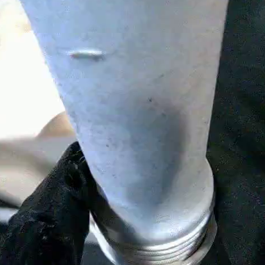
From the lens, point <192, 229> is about 8.0 centimeters away.
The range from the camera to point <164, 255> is 8.3 centimeters.
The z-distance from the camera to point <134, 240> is 8.3 centimeters.
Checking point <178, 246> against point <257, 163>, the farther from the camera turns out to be point <257, 163>.
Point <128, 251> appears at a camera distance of 8.6 centimeters.
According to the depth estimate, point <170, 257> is 8.4 centimeters from the camera.
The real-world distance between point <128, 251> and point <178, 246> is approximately 1.9 centimeters.
